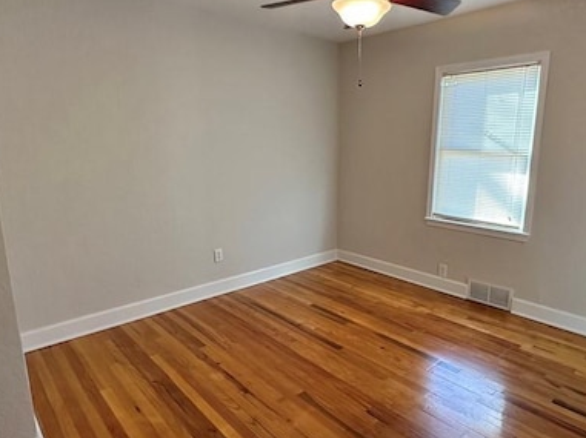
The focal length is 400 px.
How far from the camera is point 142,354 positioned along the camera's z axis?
9.08 ft

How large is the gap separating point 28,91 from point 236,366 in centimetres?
220

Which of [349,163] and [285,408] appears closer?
[285,408]

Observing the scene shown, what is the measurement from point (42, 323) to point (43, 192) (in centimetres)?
91

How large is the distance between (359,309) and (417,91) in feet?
6.84

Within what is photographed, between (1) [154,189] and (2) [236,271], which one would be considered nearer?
(1) [154,189]

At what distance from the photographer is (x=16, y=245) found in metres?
2.80

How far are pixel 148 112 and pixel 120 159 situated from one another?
413mm

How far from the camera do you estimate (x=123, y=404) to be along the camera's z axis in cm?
224

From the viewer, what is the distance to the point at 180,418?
211 cm

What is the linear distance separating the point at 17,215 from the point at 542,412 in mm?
3367

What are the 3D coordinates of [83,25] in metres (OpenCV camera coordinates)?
(-1.39, -1.31, 2.84)

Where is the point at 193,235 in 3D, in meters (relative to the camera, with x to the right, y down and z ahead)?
(-0.85, 0.15, 3.57)

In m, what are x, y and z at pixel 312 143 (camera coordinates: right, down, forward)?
(0.24, -0.81, 4.28)

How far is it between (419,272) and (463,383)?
1663 millimetres

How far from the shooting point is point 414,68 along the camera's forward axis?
144 inches

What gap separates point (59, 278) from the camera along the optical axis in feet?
9.76

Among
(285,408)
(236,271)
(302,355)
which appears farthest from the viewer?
(236,271)

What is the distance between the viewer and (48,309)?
2948 millimetres

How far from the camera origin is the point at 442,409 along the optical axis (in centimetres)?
208

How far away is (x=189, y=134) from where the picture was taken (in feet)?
11.2

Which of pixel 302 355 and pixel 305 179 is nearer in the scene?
pixel 302 355

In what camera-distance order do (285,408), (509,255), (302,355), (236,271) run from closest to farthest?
1. (285,408)
2. (302,355)
3. (509,255)
4. (236,271)
